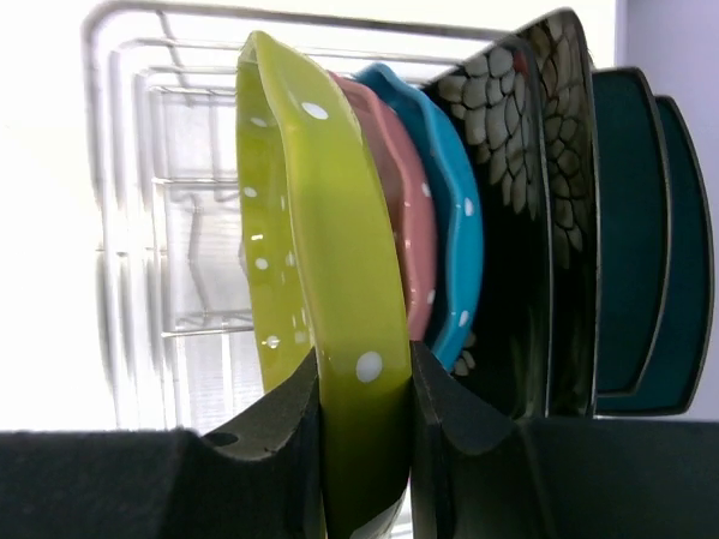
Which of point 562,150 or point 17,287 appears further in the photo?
point 17,287

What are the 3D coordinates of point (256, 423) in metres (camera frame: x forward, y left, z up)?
(0.083, 0.018, -0.027)

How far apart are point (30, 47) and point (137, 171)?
10.4 cm

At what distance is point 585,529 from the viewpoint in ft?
0.10

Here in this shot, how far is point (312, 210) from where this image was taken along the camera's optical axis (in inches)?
4.24

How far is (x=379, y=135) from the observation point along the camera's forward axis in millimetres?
205

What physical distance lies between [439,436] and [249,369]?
0.32 metres

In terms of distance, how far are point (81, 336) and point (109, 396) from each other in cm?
4.8

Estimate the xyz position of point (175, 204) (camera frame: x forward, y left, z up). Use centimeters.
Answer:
(35.4, 13.6, 4.8)

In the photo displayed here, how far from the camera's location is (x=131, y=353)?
34.9 cm

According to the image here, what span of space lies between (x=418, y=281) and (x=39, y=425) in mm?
308

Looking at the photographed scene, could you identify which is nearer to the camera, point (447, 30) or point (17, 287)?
point (17, 287)

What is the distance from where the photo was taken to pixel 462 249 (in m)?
0.20

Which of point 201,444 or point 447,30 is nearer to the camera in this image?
point 201,444

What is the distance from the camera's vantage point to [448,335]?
204mm

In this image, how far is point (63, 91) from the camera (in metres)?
0.34

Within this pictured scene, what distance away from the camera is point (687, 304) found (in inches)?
8.85
